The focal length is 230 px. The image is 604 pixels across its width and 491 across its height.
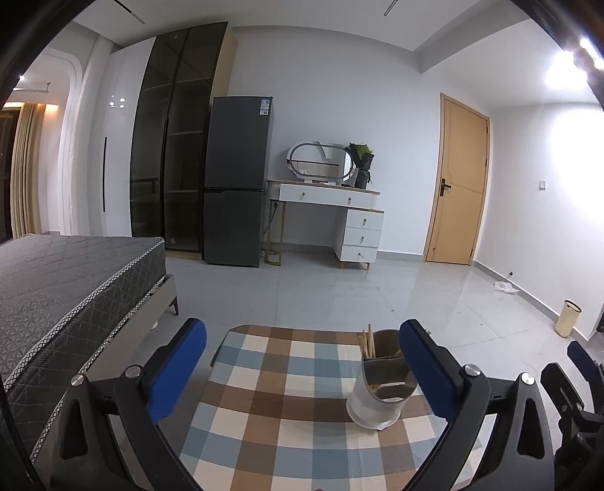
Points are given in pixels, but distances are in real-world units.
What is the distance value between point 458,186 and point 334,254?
1792 mm

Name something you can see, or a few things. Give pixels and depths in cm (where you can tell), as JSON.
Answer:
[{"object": "utensil holder", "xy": [381, 393], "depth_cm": 32.4}, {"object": "checked tablecloth", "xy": [264, 382], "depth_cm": 45.0}, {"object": "grey bed", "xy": [57, 287]}]

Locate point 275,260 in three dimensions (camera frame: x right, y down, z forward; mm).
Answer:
(-235, 21, 2091)

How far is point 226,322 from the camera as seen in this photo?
3.855ft

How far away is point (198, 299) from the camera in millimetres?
1345

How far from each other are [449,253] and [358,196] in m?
1.705

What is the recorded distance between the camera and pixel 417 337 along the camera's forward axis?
87mm

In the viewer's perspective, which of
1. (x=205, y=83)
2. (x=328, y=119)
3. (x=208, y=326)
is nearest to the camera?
(x=208, y=326)

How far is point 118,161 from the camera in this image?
1.546 metres

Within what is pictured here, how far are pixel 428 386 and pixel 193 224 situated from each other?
2.035 metres

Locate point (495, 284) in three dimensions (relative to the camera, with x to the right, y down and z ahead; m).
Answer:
(2.254, 0.308, 1.991)

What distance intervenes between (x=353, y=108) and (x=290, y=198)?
1219mm

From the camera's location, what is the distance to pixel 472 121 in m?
1.980

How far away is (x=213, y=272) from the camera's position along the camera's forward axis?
173.5 centimetres

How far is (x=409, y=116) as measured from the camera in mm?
1990

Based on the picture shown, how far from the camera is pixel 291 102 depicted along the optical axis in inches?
75.17

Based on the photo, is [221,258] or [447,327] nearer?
[447,327]
